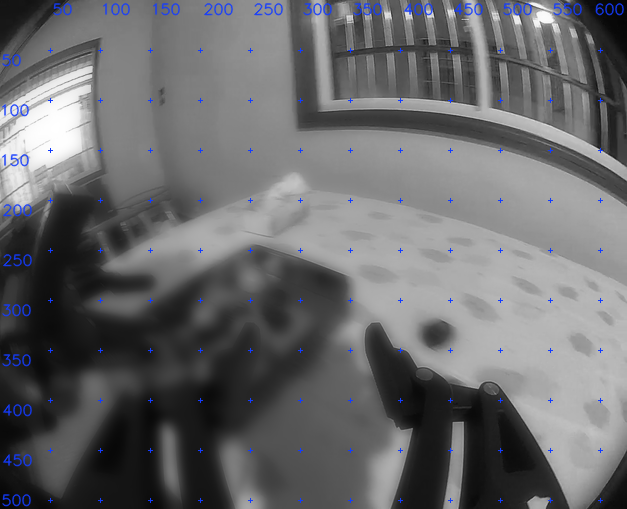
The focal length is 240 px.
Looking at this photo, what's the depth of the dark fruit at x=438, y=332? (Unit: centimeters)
22.6 cm
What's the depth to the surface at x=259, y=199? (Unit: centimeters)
51.1 cm
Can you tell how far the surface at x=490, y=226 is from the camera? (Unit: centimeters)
62.1 cm
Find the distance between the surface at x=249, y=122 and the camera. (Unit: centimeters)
111.9 cm
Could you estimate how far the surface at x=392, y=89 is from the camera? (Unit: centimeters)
79.8 cm
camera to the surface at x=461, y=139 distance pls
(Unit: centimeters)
57.3 cm
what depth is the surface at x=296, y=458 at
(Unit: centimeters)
14.7 cm
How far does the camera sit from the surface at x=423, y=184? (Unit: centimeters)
72.7 cm
